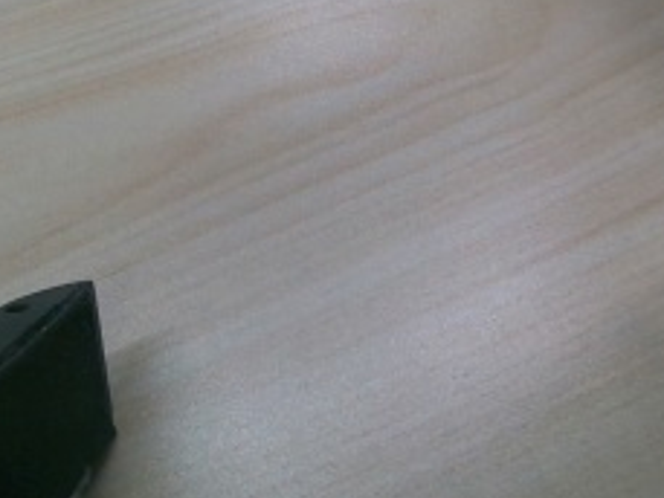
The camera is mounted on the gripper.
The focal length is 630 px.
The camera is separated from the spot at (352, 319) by 11 centimetres.
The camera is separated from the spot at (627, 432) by 10 centimetres.
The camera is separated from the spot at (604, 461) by 10 centimetres.
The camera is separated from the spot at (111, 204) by 12 centimetres.
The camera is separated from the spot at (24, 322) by 8 centimetres.
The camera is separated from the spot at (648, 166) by 12 centimetres.
